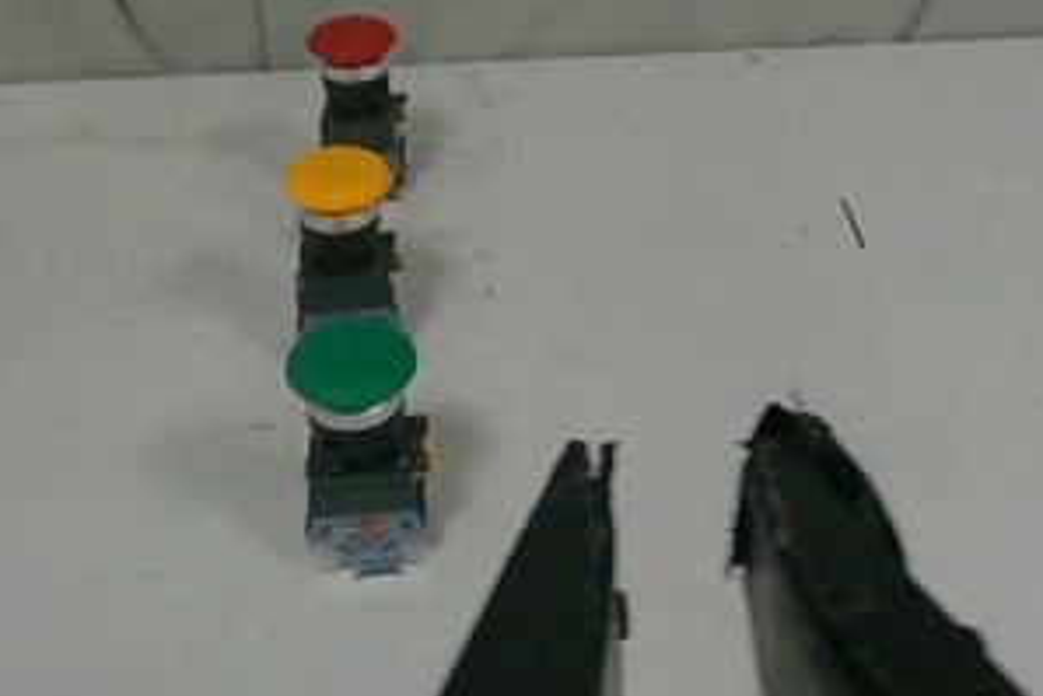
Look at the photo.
3D dist the green-capped button at (348,365) to the red-capped button at (348,40): 215 mm
the green-capped button at (348,365) measured width: 37 mm
nearer item, the yellow cap at (334,180) vs the green-capped button at (348,365): the green-capped button
